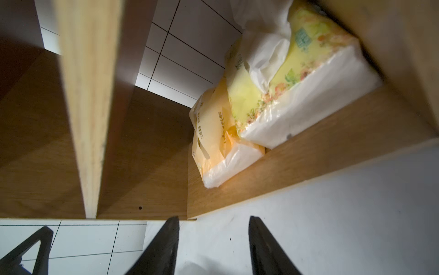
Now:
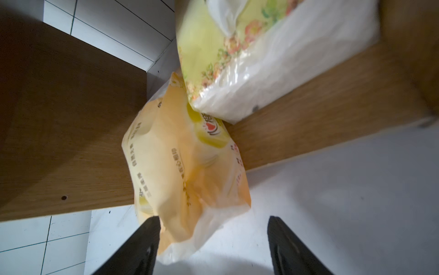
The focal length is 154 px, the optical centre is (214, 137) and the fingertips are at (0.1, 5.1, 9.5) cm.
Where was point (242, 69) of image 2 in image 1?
[275, 111]
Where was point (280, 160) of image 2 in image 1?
[314, 177]
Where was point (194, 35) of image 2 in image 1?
[241, 91]
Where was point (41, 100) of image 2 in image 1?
[130, 136]
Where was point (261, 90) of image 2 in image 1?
[291, 123]
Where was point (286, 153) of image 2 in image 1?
[320, 171]
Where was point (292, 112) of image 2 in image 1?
[321, 138]
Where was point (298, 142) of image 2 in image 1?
[328, 162]
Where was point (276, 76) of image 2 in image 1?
[301, 114]
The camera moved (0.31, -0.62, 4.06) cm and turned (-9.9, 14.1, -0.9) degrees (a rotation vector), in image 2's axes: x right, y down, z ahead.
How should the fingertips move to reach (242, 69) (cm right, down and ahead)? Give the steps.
Same point in image 1: (275, 111)
Lens distortion: small, but non-square pixels can throw off triangulation
Depth by eye ~ 8.0 cm
Right of the camera ~ 1.4 cm
Down from the camera ~ -3.3 cm
From the fingertips = (right, down, depth) - fingertips = (1.4, -3.3, 8.0) - (0.1, 5.1, 9.5) = (1.3, -8.4, -1.5) cm
Between the fingers? no
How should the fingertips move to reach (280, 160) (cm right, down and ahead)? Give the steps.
Same point in image 1: (314, 177)
Lens distortion: small
Without the rotation = (314, 177) rotated by (9.9, -14.1, 0.9) degrees = (264, 148)
Disparity in x = 264 - 280 = -16 px
Pixels from centre = 264 - 214 = 50 px
Depth = (focal length * move right - pixels from centre * move ahead) / disparity = (154 * 0.31 - 50 * 4.06) / (-16) = (47.74 - 203) / (-16) = -155.26 / (-16) = 9.7 cm
Right of the camera = (x - centre x) * depth / focal length = (280 - 214) * 9.7 / 154 = 4.2 cm
Down from the camera = (y - centre y) * depth / focal length = (160 - 137) * 9.7 / 154 = 1.4 cm
From the fingertips = (right, down, depth) - fingertips = (4.2, 1.4, 9.7) - (0.1, 5.1, 9.5) = (4.1, -3.7, 0.2) cm
Between the fingers? no
